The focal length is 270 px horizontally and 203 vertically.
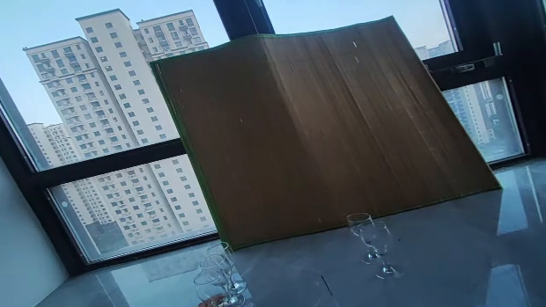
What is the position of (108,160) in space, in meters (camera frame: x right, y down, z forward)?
(-0.584, 0.035, 0.932)

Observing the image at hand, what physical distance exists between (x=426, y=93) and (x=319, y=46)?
1.316ft

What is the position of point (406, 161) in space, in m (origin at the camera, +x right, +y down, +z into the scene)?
(0.404, 0.031, 0.857)

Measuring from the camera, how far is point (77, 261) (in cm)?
94.8

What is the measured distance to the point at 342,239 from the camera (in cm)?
71.5

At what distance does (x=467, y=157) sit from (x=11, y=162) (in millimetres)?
1472

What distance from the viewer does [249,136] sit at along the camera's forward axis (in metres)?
0.820

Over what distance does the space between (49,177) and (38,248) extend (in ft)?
1.065

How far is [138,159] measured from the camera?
3.108ft

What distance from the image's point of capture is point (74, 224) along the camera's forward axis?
991mm

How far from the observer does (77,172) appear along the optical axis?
3.060 ft

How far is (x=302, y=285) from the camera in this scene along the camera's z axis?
57.7cm

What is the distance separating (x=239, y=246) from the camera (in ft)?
2.620

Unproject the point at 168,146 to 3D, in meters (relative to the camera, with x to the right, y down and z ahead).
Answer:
(-0.364, -0.032, 0.929)

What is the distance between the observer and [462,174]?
86.1cm

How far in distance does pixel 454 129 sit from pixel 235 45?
77.6cm

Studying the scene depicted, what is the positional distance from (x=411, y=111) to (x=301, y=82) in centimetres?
37.1
